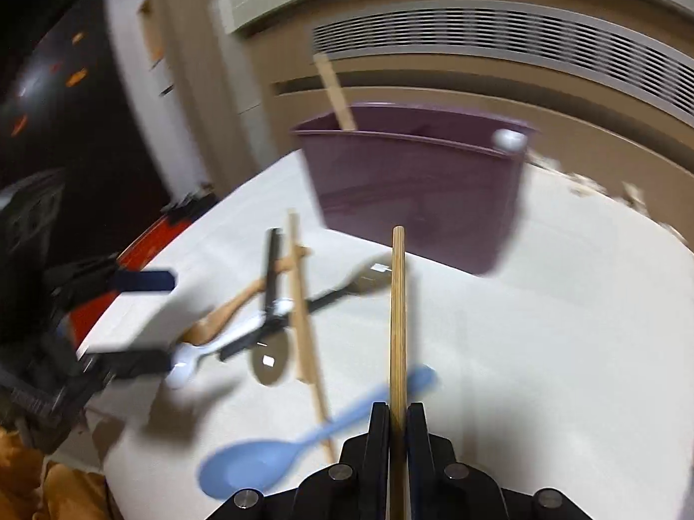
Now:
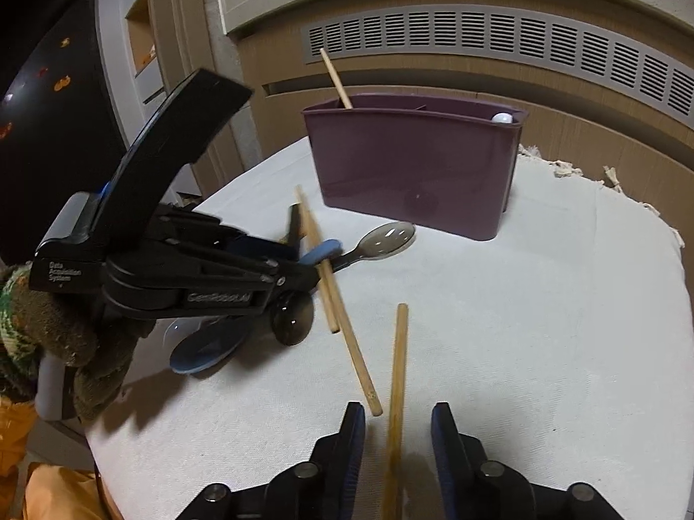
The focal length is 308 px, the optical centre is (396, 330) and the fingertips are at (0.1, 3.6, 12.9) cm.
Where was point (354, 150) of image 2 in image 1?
[349, 173]
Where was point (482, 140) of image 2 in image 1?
[481, 169]
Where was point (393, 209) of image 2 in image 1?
[391, 235]
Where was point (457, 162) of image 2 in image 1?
[454, 194]
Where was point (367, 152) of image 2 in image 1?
[360, 177]
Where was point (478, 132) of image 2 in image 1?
[477, 161]
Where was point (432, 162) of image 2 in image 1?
[431, 189]
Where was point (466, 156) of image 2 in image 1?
[464, 188]
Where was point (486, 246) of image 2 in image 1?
[488, 282]
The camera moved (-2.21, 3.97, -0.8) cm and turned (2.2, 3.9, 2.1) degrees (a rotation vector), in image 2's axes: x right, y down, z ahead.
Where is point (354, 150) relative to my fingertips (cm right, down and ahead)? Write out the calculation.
Match in image 1: (349, 173)
Lens distortion: too large to triangulate
Depth ≈ 22.8 cm
Right of the camera ≈ -3.6 cm
Down from the camera ≈ -15.4 cm
Offset = (right, down, depth) - fingertips = (-3.6, -15.4, 22.8) - (0.1, 3.6, 12.9) = (-3.7, -19.0, 9.9) cm
Between the fingers? no
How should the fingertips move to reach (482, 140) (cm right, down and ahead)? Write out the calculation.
Match in image 1: (481, 169)
Lens distortion: too large to triangulate
Depth ≈ 17.8 cm
Right of the camera ≈ 5.9 cm
Down from the camera ≈ -13.2 cm
Offset = (right, down, depth) - fingertips = (5.9, -13.2, 17.8) - (0.1, 3.6, 12.9) = (5.8, -16.8, 4.9) cm
Between the fingers? no
